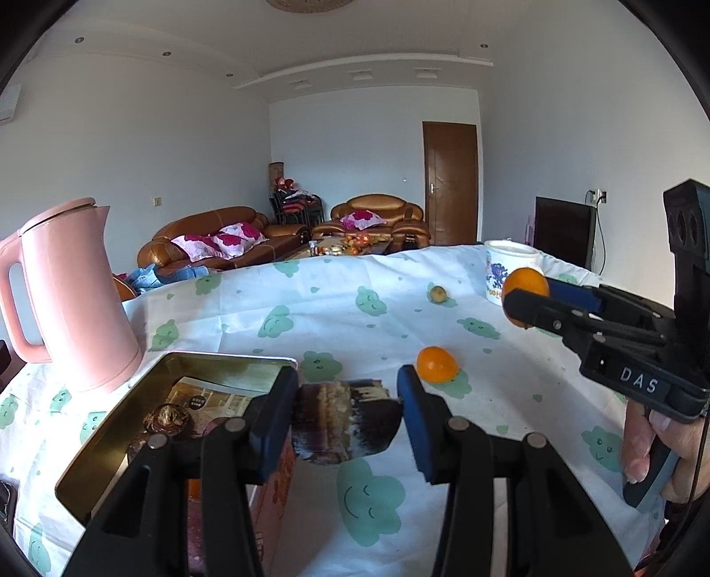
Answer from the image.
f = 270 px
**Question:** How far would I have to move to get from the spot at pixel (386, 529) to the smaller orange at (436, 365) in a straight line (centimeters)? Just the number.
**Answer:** 15.4

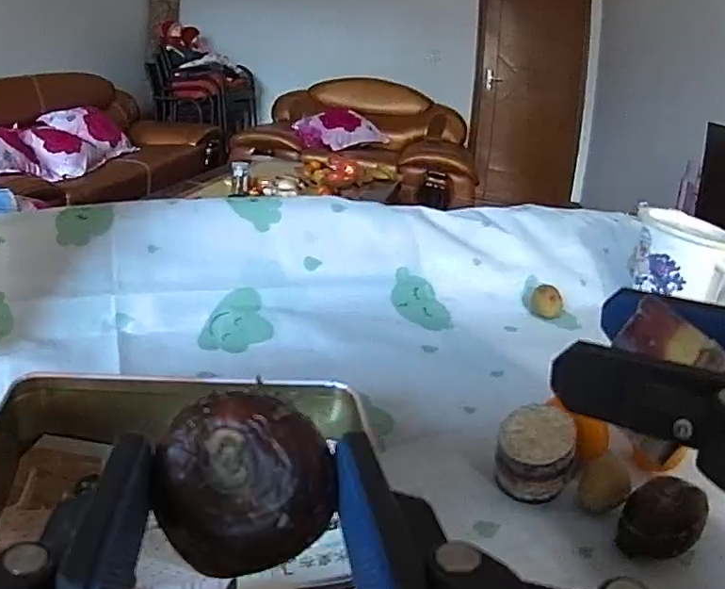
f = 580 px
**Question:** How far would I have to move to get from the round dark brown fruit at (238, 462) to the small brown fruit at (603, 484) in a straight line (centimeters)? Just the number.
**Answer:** 20.3

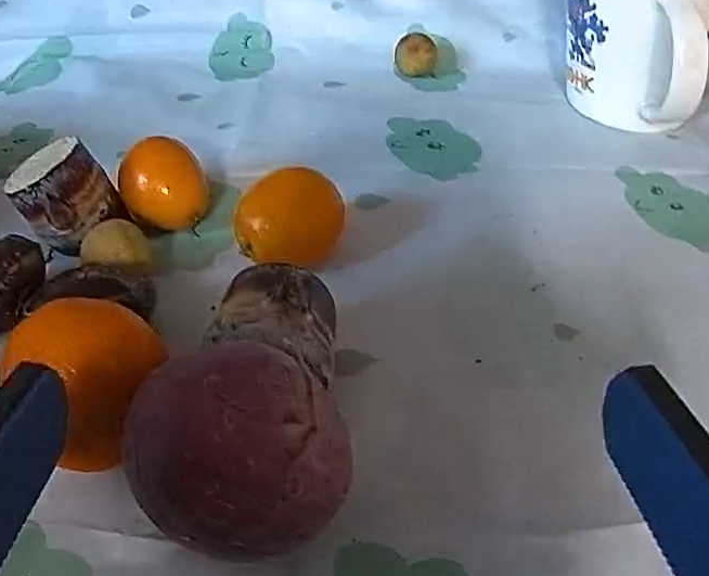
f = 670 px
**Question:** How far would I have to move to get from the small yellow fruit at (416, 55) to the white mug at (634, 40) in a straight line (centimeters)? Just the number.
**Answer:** 13.4

